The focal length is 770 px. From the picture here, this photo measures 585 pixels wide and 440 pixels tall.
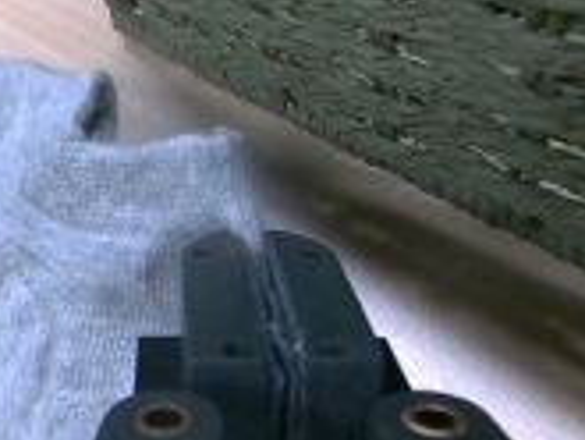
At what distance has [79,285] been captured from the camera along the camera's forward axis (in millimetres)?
142

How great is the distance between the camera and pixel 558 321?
138 millimetres

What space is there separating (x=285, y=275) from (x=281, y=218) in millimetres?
66

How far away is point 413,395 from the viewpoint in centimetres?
7.6

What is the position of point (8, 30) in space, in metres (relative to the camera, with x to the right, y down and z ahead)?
(-0.081, -0.055, 0.214)

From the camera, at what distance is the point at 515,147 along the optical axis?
0.126 metres

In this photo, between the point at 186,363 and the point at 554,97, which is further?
the point at 554,97

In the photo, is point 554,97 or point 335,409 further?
point 554,97

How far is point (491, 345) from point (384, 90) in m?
0.048

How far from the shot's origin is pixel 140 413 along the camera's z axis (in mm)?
68

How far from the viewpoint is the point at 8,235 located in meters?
0.151

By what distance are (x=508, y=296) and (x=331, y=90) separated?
50mm

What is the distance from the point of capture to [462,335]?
0.459ft

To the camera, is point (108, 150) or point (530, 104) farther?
point (108, 150)

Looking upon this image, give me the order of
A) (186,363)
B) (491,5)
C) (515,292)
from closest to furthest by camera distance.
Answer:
(186,363), (491,5), (515,292)

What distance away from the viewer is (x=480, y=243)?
0.148 m

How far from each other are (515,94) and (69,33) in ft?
0.439

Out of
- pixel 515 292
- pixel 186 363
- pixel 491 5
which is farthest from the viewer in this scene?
pixel 515 292

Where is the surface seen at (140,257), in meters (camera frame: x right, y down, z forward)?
(-0.029, 0.007, 0.141)

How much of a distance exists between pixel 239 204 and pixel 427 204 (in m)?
0.038

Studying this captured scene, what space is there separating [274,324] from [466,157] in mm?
62

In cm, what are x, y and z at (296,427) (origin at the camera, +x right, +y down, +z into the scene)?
(0.0, 2.1, 8.0)

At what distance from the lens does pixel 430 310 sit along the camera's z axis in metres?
0.144
